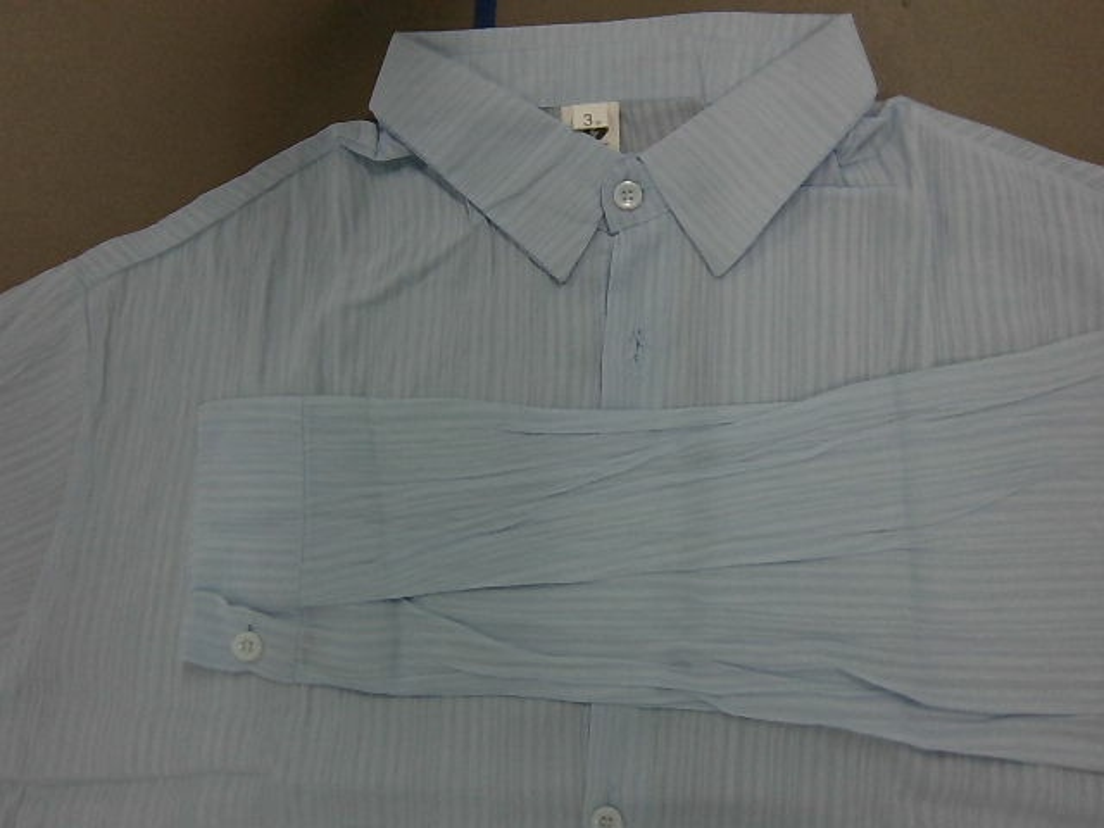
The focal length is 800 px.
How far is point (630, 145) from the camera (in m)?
0.351
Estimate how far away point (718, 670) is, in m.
0.315
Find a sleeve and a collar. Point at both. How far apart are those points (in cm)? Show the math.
Sleeve: pixel (43, 323), depth ≈ 36.7 cm
Collar: pixel (784, 81), depth ≈ 33.9 cm
Difference across the image ≈ 34.8 cm
Depth difference = 36.7 − 33.9 = 2.8 cm
Distance = √(difference across the image² + depth difference²) = √(34.8² + 2.8²) = 34.9 cm
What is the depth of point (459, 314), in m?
0.348
